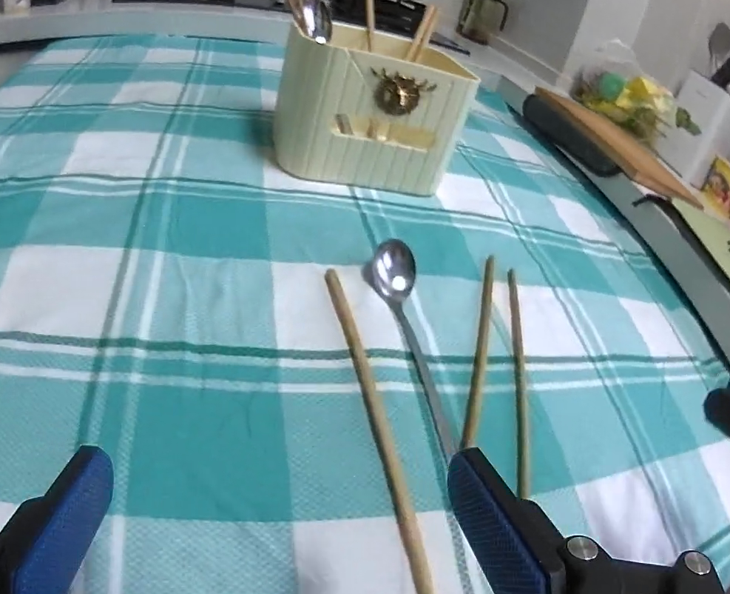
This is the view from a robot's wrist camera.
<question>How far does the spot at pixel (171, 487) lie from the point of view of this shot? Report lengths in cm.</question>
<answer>17.2 cm.</answer>
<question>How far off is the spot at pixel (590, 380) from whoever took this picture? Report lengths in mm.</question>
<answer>317 mm.</answer>
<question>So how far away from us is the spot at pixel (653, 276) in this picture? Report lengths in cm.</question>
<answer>50.1 cm.</answer>
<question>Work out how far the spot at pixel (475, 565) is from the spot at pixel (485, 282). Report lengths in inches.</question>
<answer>8.7 in.</answer>
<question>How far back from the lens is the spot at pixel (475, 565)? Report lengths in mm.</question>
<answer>187 mm.</answer>
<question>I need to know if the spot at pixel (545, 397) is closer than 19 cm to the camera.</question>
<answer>No.</answer>
